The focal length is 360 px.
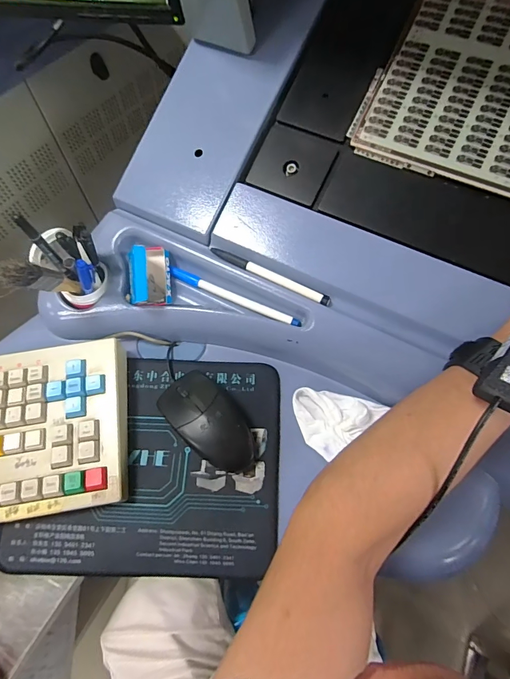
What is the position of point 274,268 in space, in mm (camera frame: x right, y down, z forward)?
(19, -71, 367)

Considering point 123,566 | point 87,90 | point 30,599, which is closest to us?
point 123,566

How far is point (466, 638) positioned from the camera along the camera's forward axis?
915mm

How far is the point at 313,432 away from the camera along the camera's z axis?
0.365m

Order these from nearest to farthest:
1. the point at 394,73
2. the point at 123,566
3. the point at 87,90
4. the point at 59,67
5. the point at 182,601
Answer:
the point at 123,566, the point at 394,73, the point at 182,601, the point at 59,67, the point at 87,90

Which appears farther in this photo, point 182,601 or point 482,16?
point 182,601

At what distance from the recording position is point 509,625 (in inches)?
36.03

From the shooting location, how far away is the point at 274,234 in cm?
37.4

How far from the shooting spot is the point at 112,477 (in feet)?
1.083

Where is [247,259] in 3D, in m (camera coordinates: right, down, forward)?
(-0.007, -0.082, 0.373)

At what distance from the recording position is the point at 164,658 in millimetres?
455

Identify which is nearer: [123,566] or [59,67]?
[123,566]

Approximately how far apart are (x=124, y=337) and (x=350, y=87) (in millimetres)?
356

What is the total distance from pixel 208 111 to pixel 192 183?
0.262 ft

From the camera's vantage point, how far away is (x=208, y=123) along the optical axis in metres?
0.392

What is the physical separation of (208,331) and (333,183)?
0.201m

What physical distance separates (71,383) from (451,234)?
394 mm

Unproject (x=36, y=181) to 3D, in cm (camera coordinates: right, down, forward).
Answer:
(-46.8, -33.9, 77.8)

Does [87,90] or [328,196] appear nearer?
[328,196]

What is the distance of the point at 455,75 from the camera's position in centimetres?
35.0

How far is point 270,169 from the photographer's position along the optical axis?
382 mm

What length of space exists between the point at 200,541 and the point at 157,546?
39 mm

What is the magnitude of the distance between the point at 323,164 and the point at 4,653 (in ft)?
2.025
